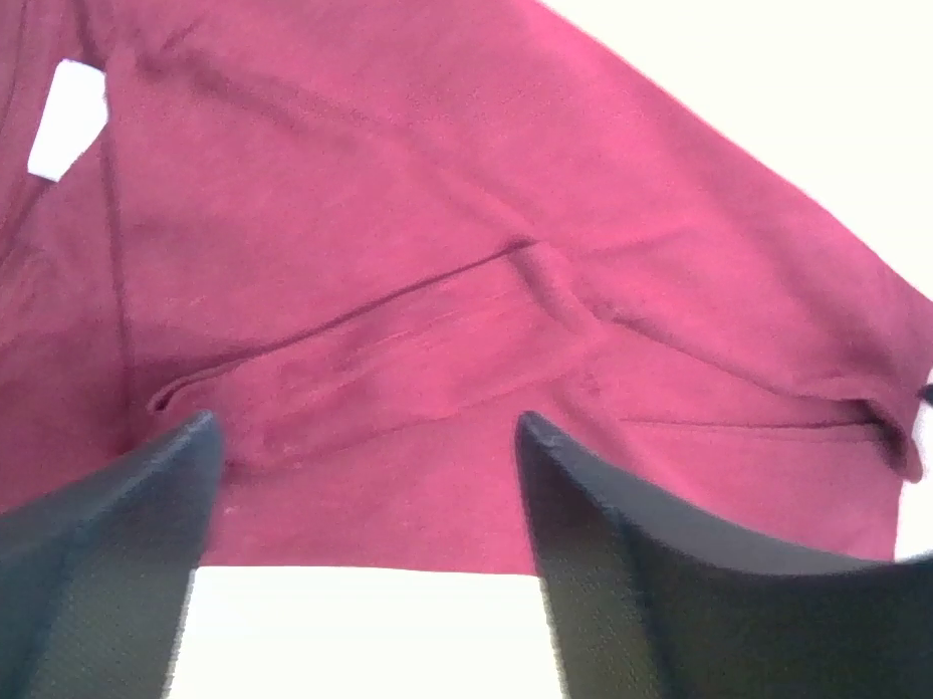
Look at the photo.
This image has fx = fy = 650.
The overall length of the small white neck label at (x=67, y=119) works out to 1.4 inches.
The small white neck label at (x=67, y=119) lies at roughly 7.6 inches from the camera.
